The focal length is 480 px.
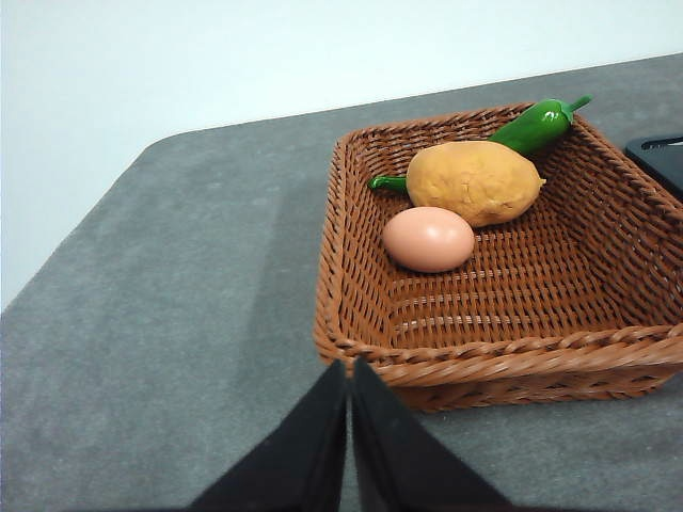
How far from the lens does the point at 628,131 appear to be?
497mm

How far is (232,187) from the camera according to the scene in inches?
20.85

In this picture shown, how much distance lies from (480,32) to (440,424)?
0.589 meters

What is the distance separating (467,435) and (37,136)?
2.412ft

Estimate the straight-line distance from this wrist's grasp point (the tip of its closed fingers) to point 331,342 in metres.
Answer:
0.090

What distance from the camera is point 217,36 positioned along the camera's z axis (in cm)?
65.4

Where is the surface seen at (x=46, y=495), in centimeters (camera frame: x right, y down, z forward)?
(-15.1, 11.9, 24.1)

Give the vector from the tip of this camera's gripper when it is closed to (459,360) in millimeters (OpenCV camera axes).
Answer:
(43, 12, 73)

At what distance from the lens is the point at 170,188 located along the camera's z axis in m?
0.554

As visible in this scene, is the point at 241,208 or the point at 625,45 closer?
the point at 241,208

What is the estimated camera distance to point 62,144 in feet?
2.331

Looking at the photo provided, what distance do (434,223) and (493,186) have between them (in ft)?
0.174

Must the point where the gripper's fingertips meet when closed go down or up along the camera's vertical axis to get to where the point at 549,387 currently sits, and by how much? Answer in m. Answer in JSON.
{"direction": "down", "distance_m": 0.031}

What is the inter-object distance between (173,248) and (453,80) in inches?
18.61

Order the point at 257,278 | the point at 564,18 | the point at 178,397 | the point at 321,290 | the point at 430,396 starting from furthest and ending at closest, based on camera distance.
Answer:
the point at 564,18 → the point at 257,278 → the point at 178,397 → the point at 321,290 → the point at 430,396

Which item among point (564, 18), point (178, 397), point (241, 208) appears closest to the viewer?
point (178, 397)

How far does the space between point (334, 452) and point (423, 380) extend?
102 millimetres

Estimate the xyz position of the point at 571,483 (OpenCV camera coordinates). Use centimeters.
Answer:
(9.5, 9.7, 20.8)

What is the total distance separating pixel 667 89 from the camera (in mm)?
581

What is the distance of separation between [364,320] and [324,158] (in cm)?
33.7

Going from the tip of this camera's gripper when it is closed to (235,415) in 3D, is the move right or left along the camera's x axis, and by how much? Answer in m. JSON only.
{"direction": "left", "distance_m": 0.063}

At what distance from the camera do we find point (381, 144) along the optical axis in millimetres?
434

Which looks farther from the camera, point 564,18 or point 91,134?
point 91,134

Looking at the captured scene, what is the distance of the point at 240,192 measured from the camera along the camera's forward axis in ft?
1.688

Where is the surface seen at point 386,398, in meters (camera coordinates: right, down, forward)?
(0.008, 0.029, 0.099)

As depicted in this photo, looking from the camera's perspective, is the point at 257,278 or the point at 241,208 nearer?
the point at 257,278

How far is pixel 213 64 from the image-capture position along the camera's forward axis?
2.202 ft
